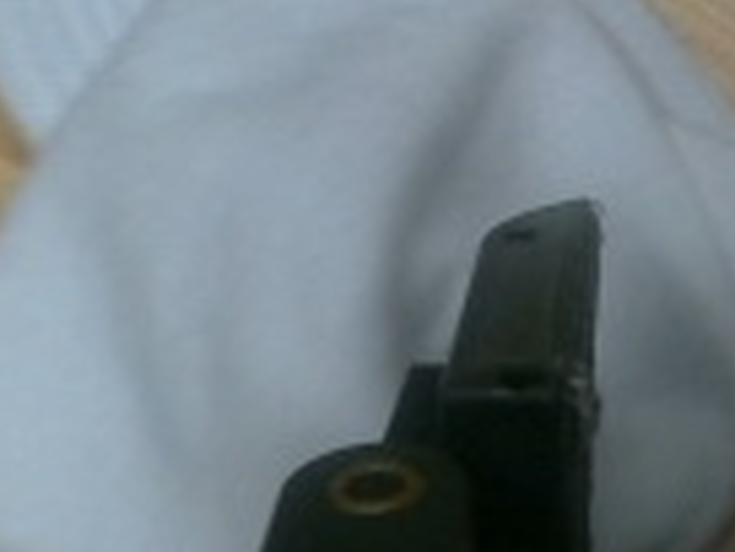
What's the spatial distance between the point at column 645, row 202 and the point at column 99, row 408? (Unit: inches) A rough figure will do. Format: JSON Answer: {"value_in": 2}
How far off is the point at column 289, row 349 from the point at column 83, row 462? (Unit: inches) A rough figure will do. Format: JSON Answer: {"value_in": 1}
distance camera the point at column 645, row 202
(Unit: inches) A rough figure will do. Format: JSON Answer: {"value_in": 4}
